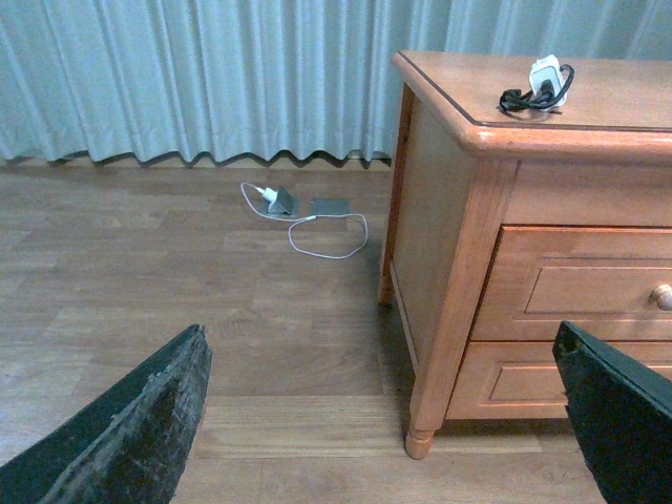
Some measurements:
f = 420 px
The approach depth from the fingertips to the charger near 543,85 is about 30 cm.
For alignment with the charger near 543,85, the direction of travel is right.
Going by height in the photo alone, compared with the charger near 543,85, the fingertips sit lower.
